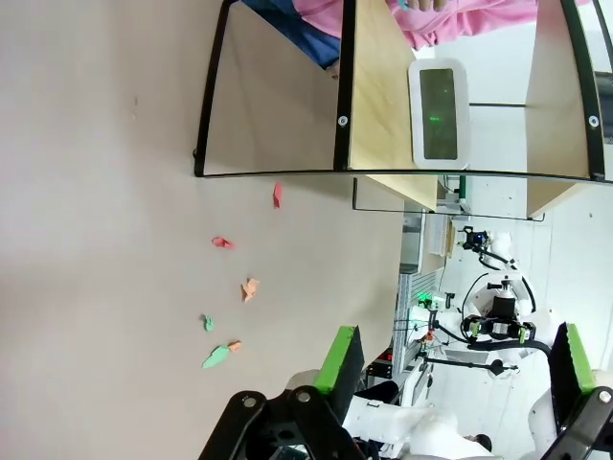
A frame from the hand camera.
In this photo, of the point at (13, 227) and the point at (47, 339), the one closer to the camera is the point at (13, 227).
Comparing how far the point at (78, 163) and the point at (22, 281) are from the camera, the nearer is the point at (22, 281).
Looking through the camera, the point at (130, 378) is about 0.30 m away.
From the viewpoint of this photo, the point at (21, 304) is 0.19 m away.
